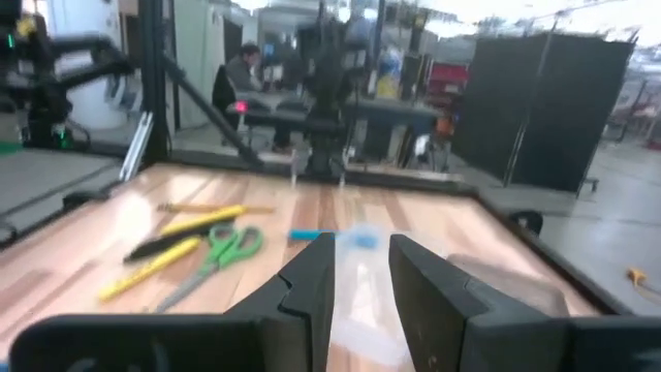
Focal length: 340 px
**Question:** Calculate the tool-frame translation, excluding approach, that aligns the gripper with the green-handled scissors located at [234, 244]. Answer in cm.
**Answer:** The alignment correction needed for the green-handled scissors located at [234, 244] in the gripper's frame is 14.0 centimetres to the left and 17.1 centimetres down.

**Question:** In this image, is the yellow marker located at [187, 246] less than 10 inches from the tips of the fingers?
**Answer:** No

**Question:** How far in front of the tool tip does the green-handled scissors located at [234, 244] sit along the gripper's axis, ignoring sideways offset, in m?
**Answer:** Only counting the approach direction, the green-handled scissors located at [234, 244] is forward of the fingertip plane by 0.295 metres.

